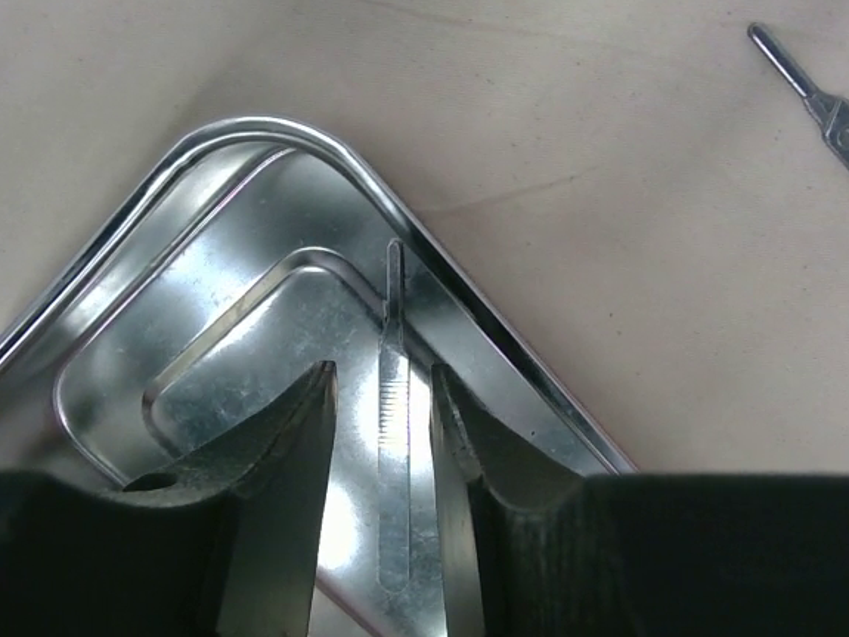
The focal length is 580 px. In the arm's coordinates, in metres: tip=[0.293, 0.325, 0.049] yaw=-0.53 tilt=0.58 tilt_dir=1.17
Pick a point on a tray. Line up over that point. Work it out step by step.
Tray: pixel (238, 271)
Going straight down, the gripper lands at: (392, 341)
Offset right in the image ≈ -0.046 m
Offset up in the image ≈ 0.022 m
Image right, in the arm's axes = (cos(yaw), sin(yaw)) = (cos(-0.53), sin(-0.53)) = (0.863, -0.506)
Image up, in the arm's axes = (-sin(yaw), cos(yaw)) = (0.506, 0.863)
Move = offset right · image right + offset up · image up = -0.046 · (0.863, -0.506) + 0.022 · (0.506, 0.863) = (-0.029, 0.042) m
Target = tip + move = (0.293, 0.325) + (-0.029, 0.042) = (0.264, 0.367) m
Length of the move = √((-0.029)² + 0.042²) = 0.051 m
Lined up already (within 0.02 m)? 0.051 ≥ 0.02, so no
